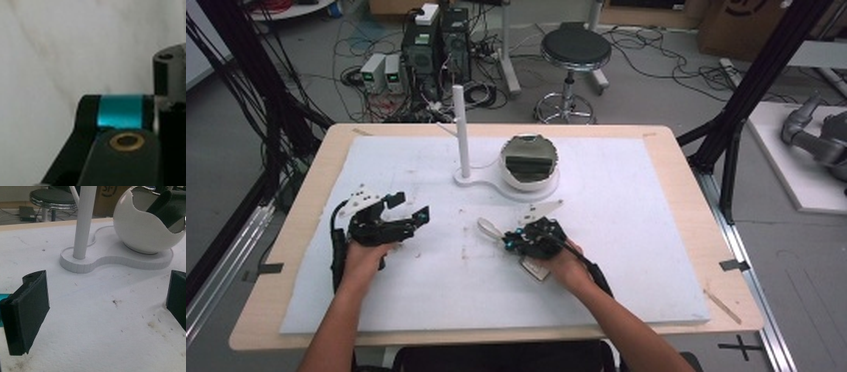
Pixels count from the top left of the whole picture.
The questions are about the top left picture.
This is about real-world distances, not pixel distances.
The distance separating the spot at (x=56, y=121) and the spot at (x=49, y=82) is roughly 1.5cm.
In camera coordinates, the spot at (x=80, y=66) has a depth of 13.4cm.
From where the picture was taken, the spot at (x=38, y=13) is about 15.0cm away.
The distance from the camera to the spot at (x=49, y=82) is 13.4cm.
